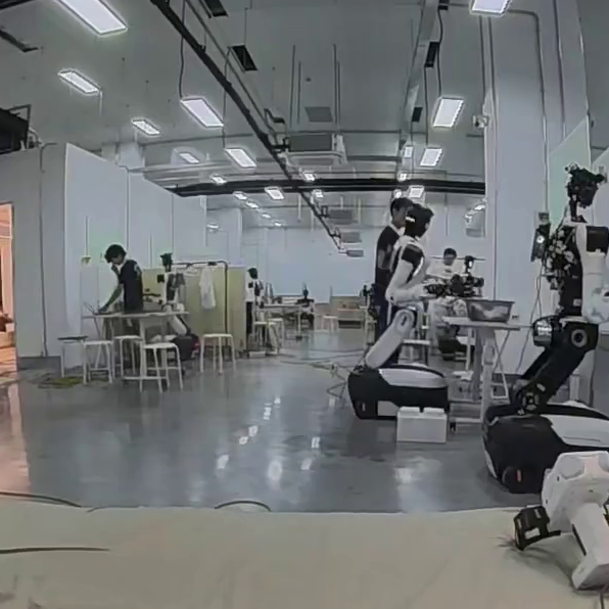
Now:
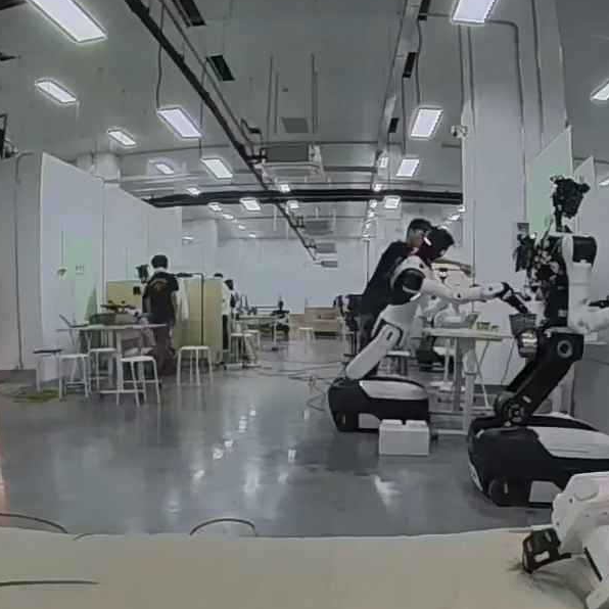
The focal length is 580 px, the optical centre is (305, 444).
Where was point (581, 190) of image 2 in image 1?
[597, 180]
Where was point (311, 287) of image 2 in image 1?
[336, 276]
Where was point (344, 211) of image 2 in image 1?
[369, 200]
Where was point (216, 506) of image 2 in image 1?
[238, 489]
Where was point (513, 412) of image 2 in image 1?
[527, 400]
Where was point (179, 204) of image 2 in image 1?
[204, 194]
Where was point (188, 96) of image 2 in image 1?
[211, 87]
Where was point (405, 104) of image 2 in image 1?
[427, 94]
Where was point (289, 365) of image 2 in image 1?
[313, 353]
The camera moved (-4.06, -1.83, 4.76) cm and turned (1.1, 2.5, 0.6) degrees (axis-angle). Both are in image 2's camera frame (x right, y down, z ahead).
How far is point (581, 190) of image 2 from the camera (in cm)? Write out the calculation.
Same point in image 1: (597, 180)
Lens distortion: too large to triangulate
Depth by eye ≈ 235.5 cm
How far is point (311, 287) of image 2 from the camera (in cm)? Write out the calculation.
Same point in image 1: (336, 276)
Lens distortion: small
With the camera's turn undone = (336, 276) rotated by (-1.1, -2.5, -0.6) degrees = (309, 288)
Disparity in x = 309 - 311 = -2 px, too small to triangulate
Depth by eye ≈ 701.2 cm
